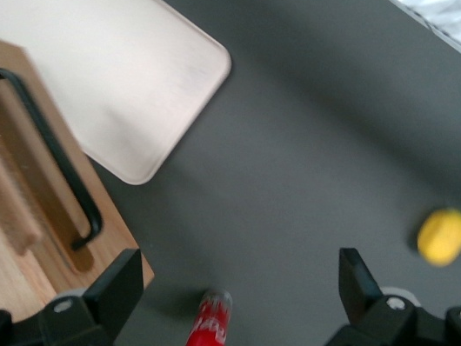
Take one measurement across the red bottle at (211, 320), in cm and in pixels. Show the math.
Real size: about 4.5 cm
Opposite edges: (197, 318), (227, 324)
Apparent size = sqrt((227 - 197)^2 + (324 - 318)^2) = 31 px
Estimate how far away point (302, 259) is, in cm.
55.5
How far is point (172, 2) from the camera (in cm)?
52.7
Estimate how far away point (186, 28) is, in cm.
53.0
